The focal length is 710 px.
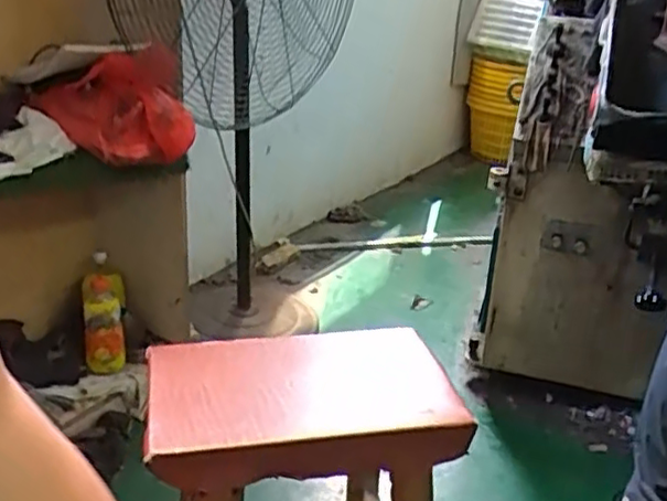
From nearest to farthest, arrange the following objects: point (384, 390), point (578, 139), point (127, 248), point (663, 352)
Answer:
1. point (384, 390)
2. point (663, 352)
3. point (578, 139)
4. point (127, 248)

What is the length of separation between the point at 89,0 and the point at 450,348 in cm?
127.5

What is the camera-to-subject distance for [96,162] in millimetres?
1412

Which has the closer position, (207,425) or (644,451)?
(207,425)

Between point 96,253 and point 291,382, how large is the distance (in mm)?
1089

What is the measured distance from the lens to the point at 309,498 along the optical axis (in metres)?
1.414

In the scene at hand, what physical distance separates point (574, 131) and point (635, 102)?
0.340m

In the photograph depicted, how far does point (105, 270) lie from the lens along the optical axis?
183.2 cm

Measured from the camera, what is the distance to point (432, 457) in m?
0.811

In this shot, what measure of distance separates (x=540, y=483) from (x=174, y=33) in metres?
1.244

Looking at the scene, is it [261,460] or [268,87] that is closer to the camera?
[261,460]

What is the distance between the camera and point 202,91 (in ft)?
5.206

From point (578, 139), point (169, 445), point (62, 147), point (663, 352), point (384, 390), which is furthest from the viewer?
point (578, 139)

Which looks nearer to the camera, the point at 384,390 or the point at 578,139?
the point at 384,390

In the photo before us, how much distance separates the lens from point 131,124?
137.6 cm

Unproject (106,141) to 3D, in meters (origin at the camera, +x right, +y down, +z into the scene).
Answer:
(-0.442, -0.211, 1.386)

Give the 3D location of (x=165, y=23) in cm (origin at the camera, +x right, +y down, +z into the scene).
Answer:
(-34.1, -46.1, 144.8)

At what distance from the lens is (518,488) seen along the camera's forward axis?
1.427 metres

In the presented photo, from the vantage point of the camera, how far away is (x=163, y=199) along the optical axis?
1679 mm

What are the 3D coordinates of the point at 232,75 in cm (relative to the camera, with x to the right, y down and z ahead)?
(-23.9, -41.1, 167.3)

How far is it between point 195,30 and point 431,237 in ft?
5.216

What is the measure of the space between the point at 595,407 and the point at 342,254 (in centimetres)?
118.8

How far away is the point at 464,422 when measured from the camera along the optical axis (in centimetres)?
81.9
